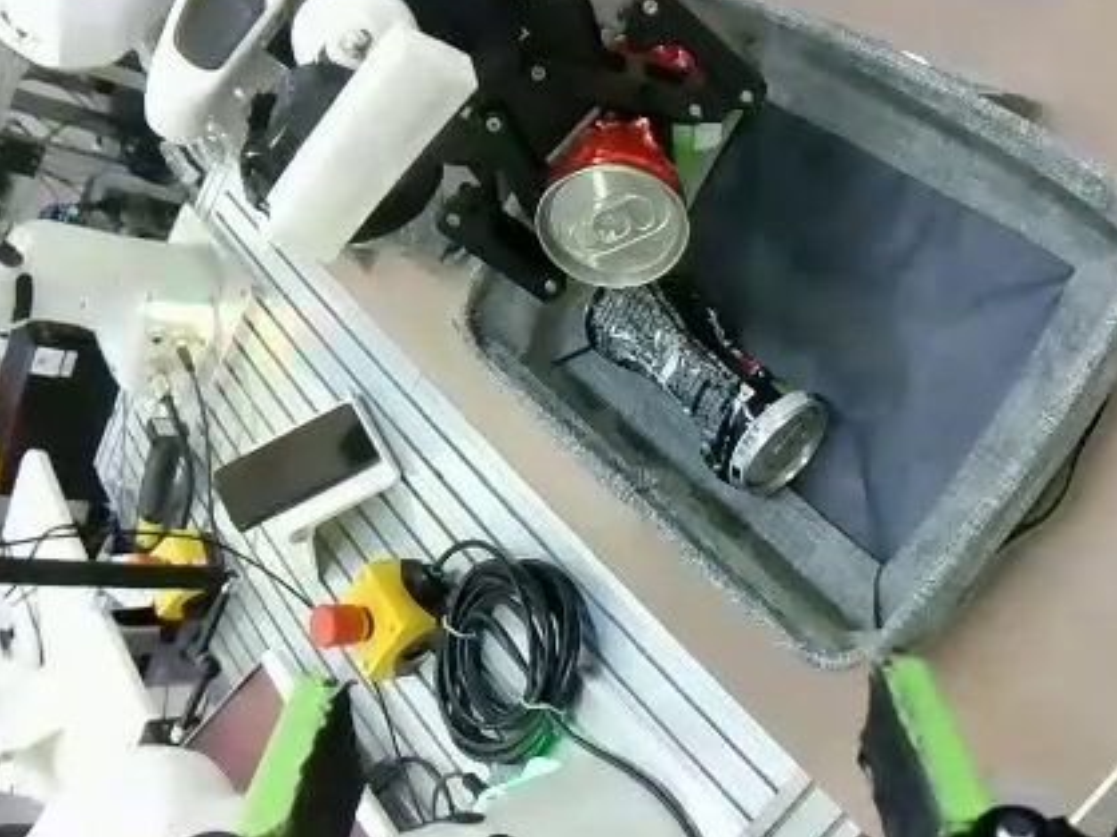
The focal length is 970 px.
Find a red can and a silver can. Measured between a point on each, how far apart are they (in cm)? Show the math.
Red can: at (615, 212), depth ≈ 33.0 cm
Silver can: at (704, 386), depth ≈ 45.4 cm
Gap in the image plane ≈ 7.2 cm
Depth gap = 45.4 - 33.0 = 12.4 cm
Distance = √(gap in the image plane² + depth gap²) = √(7.2² + 12.4²) = 14.3 cm
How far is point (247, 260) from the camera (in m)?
1.067
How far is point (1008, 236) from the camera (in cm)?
40.6
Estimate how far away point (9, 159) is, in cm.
218.9
